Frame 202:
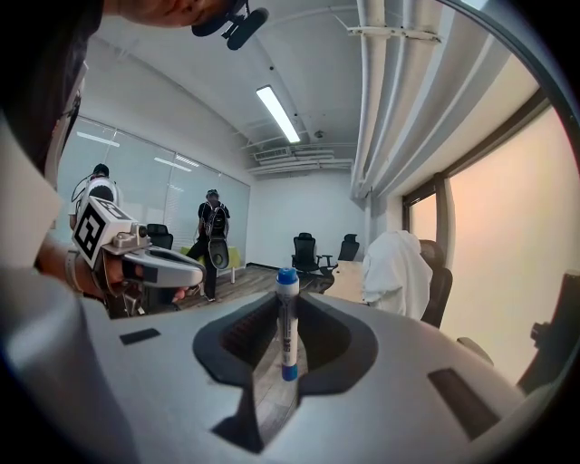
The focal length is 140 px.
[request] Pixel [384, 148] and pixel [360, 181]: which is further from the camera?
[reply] pixel [360, 181]
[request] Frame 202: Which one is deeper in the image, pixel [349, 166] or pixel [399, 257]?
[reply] pixel [349, 166]
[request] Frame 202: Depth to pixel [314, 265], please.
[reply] 277cm
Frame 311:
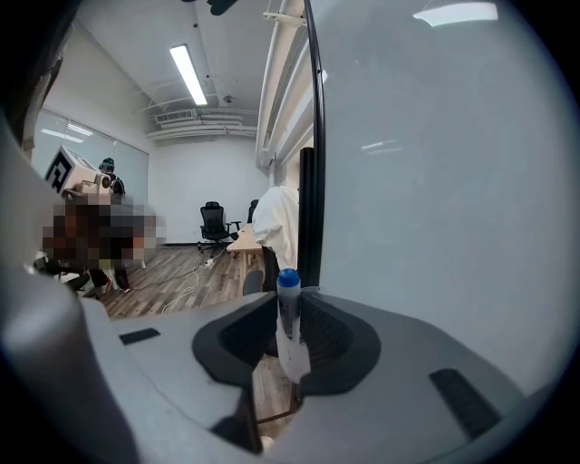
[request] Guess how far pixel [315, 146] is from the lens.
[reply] 16cm
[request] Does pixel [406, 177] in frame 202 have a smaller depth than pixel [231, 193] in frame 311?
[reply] yep
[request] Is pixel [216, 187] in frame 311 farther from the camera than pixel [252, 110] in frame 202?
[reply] yep
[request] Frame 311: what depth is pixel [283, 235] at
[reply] 80cm
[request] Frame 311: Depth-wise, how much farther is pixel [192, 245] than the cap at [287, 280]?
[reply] 278cm
